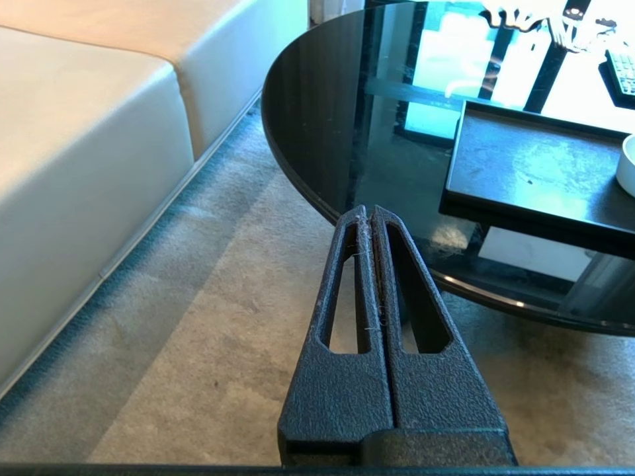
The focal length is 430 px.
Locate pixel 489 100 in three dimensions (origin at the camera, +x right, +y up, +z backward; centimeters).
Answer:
(30.4, 24.1, -75.2)

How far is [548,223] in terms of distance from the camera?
0.533 m

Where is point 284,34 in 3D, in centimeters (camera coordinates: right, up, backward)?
(-11.1, 69.7, -149.0)

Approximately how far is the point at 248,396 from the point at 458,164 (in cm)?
57.2

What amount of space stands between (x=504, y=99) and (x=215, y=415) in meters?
0.778

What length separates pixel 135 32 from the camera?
0.978 meters

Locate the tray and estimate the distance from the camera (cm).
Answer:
(536,172), 60.0 cm

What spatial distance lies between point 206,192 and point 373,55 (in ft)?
2.071

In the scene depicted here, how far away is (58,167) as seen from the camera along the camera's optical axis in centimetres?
66.6

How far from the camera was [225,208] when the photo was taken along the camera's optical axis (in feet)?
3.975

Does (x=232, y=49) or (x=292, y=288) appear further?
(x=232, y=49)

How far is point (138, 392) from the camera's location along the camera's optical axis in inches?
32.77

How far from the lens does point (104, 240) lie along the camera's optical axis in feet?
2.699

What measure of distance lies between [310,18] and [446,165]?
165.4 cm

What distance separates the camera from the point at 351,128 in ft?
2.220

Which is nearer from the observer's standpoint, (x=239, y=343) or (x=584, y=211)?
(x=584, y=211)

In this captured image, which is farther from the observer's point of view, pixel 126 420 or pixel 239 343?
pixel 239 343

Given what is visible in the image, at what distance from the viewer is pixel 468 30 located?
973mm
